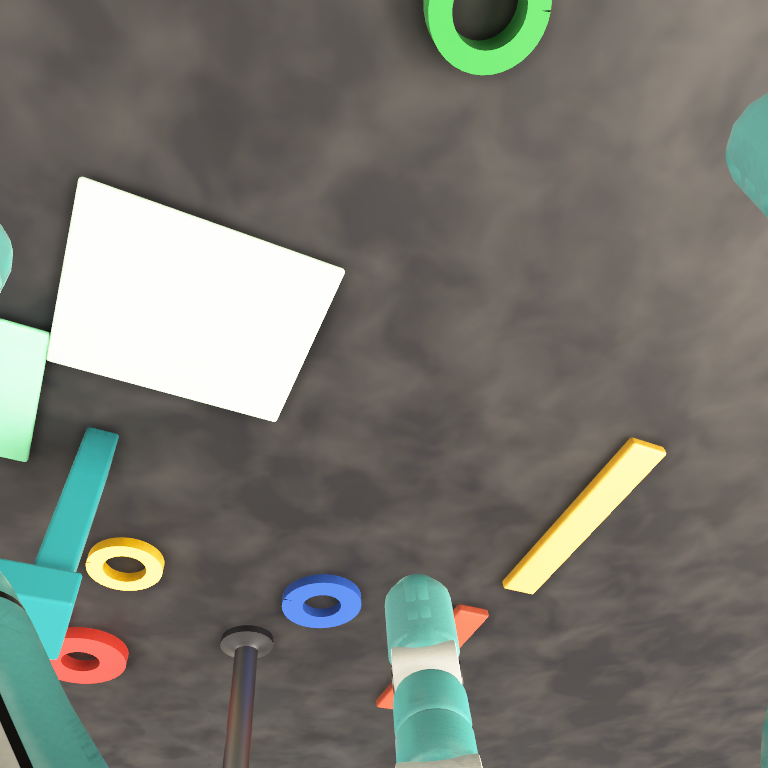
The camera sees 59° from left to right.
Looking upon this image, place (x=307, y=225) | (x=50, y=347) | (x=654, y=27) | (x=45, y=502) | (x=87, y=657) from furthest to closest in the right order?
1. (x=87, y=657)
2. (x=45, y=502)
3. (x=50, y=347)
4. (x=307, y=225)
5. (x=654, y=27)

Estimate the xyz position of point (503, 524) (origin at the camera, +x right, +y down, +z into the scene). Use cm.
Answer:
(9.3, 10.9, 53.1)

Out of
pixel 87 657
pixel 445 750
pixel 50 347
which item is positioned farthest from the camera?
pixel 87 657

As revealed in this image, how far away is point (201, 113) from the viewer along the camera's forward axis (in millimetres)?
322

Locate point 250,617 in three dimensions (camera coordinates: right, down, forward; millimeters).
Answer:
(-115, 200, 586)

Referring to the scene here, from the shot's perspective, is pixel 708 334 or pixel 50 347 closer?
pixel 50 347

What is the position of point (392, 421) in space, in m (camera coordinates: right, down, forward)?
(0.006, 0.025, 0.454)

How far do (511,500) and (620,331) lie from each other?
160 mm

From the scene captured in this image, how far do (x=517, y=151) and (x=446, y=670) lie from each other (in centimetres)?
27.6

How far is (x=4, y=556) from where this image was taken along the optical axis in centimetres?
51.3

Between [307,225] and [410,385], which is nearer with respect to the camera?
[307,225]

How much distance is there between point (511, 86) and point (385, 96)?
0.060 m

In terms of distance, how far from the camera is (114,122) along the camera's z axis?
1.055 ft

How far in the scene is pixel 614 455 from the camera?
19.23 inches

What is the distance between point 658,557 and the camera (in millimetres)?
573

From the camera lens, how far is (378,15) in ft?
0.987

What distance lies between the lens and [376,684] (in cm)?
67.5

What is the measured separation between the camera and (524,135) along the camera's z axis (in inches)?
13.36

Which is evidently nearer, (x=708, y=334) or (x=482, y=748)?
(x=708, y=334)

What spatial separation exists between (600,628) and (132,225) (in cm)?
53.7

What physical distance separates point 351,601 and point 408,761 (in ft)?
1.520

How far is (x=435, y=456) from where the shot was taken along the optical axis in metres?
0.478

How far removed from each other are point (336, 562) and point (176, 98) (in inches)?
14.29
